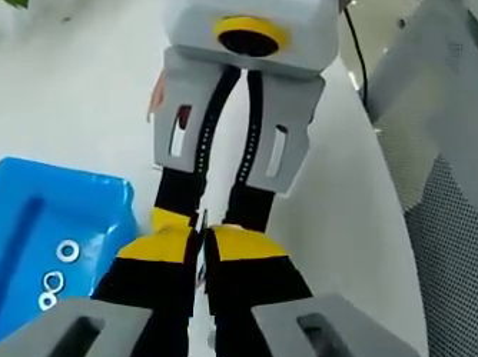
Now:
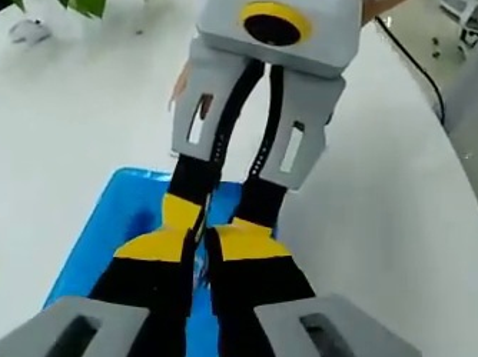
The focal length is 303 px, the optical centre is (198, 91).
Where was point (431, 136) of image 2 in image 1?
[350, 122]
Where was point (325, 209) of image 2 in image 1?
[207, 200]
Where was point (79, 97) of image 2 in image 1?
[1, 88]
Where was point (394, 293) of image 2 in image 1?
hidden
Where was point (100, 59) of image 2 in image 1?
[27, 48]
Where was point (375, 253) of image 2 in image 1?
hidden
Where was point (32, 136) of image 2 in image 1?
out of view
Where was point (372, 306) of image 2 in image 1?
hidden
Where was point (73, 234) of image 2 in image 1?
out of view
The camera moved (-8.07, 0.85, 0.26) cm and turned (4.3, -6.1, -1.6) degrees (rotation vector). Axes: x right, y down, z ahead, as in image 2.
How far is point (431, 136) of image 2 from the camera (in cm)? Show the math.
Match in image 1: (350, 122)
Lens distortion: too large to triangulate
Depth by eye ≈ 28.4 cm
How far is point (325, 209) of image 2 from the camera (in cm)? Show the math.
Match in image 1: (207, 200)
Lens distortion: too large to triangulate
Depth by eye ≈ 23.2 cm
